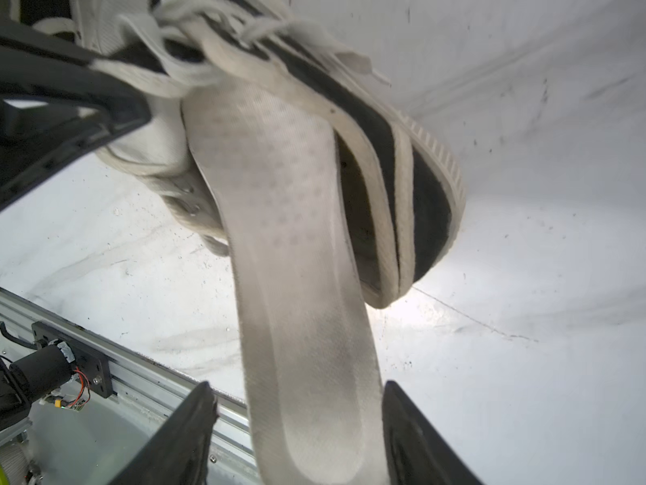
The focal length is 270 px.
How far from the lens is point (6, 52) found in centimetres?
7.0

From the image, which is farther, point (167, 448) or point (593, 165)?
point (593, 165)

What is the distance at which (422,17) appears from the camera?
0.530 ft

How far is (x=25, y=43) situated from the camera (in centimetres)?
7.3

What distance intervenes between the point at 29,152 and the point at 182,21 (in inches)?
2.79

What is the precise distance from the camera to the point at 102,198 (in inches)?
11.47

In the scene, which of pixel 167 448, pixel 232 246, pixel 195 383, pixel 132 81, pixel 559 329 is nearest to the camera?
pixel 167 448

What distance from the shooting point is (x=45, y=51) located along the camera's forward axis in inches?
3.04

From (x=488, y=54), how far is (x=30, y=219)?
0.565m

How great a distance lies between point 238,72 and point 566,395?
0.243 m

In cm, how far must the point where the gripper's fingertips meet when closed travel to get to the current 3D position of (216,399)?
25.7

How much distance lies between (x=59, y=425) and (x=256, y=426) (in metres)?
0.659

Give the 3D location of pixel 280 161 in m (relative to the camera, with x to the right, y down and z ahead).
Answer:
(-0.021, -0.035, 0.125)

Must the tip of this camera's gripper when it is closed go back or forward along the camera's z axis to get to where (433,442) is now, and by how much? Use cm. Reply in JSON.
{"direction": "back", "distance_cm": 2.5}

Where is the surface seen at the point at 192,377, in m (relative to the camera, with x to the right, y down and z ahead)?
(-0.153, 0.146, 0.302)

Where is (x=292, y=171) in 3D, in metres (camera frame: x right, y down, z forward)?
(-0.015, -0.031, 0.125)

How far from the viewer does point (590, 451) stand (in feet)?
0.599

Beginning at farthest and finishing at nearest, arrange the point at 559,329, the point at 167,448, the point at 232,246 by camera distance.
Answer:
1. the point at 559,329
2. the point at 232,246
3. the point at 167,448

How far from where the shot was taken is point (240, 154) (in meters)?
0.124

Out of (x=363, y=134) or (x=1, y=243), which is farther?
(x=1, y=243)

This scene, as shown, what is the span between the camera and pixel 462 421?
0.674 ft

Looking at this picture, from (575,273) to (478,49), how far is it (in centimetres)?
12.7

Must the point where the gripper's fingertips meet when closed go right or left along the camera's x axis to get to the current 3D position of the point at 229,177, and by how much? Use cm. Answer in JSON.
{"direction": "left", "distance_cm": 3.6}

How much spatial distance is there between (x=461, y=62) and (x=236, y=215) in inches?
5.84

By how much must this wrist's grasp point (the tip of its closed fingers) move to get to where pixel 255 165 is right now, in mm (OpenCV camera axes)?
(-23, -84, 30)

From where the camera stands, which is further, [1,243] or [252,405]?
[1,243]

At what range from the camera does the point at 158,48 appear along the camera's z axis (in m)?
0.089
